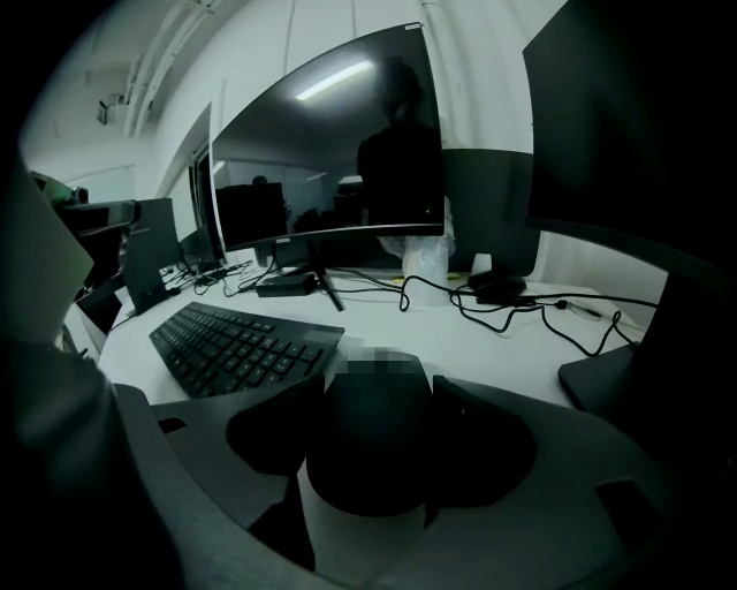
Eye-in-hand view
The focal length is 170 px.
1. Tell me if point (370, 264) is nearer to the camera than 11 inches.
nope
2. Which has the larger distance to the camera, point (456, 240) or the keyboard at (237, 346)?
From the camera's viewpoint, the farther of point (456, 240) and the keyboard at (237, 346) is point (456, 240).
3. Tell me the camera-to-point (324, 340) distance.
The camera sees point (324, 340) at a depth of 6.5 inches.
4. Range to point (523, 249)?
The z-distance from the camera to point (523, 249) is 10.6 inches.
